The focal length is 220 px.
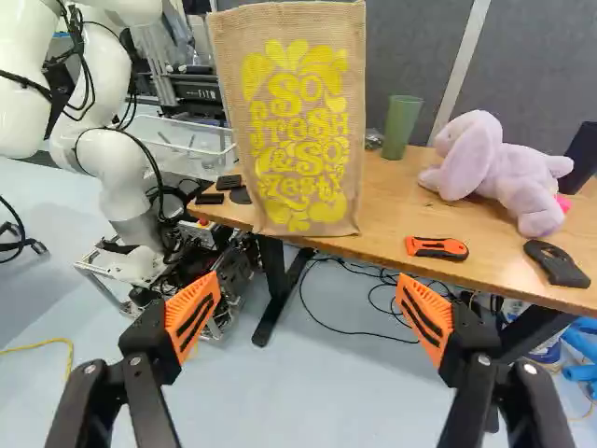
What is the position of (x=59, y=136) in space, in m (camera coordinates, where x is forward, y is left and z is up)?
(0.498, 0.570, 0.224)

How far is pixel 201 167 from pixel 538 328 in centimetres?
115.2

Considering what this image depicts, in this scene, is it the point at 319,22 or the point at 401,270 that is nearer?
the point at 319,22

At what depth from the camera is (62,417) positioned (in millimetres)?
81

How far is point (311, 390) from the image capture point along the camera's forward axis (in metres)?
0.848

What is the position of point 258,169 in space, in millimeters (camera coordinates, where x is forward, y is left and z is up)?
(379, 80, 108)

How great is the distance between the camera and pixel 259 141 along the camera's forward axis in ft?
1.156

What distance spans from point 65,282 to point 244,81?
1650 millimetres

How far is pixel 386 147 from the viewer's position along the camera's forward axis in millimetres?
716

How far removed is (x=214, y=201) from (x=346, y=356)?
0.821 metres

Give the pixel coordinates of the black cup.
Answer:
(585,155)

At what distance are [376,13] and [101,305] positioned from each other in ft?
5.661

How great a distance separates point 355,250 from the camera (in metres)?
0.427

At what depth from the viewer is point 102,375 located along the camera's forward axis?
100 mm

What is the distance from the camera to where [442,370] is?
11.9cm

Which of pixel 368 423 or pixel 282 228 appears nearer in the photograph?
pixel 282 228

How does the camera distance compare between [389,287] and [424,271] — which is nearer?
[424,271]

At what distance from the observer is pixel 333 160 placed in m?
0.370
